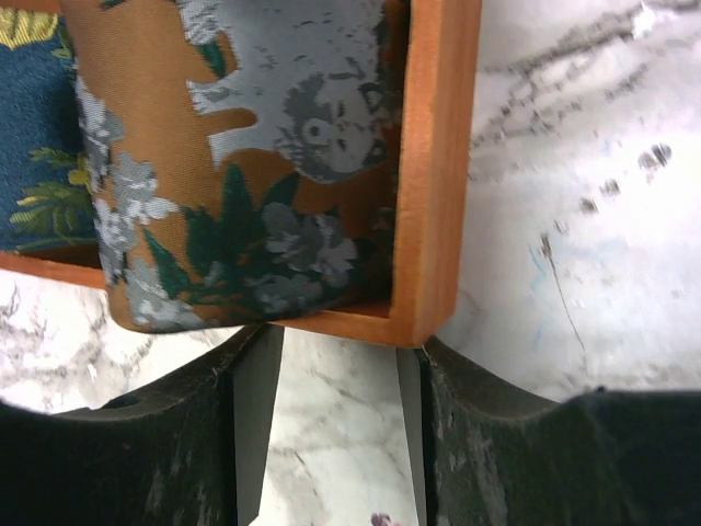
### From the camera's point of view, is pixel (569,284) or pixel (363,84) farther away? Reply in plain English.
Probably pixel (569,284).

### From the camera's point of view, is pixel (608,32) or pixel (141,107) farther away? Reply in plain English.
Probably pixel (608,32).

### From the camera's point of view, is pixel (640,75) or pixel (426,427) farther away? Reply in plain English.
Probably pixel (640,75).

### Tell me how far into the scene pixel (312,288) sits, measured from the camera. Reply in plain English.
The camera is 10.0 cm from pixel (312,288).

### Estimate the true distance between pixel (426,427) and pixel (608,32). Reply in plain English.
That's roughly 11.7 cm.

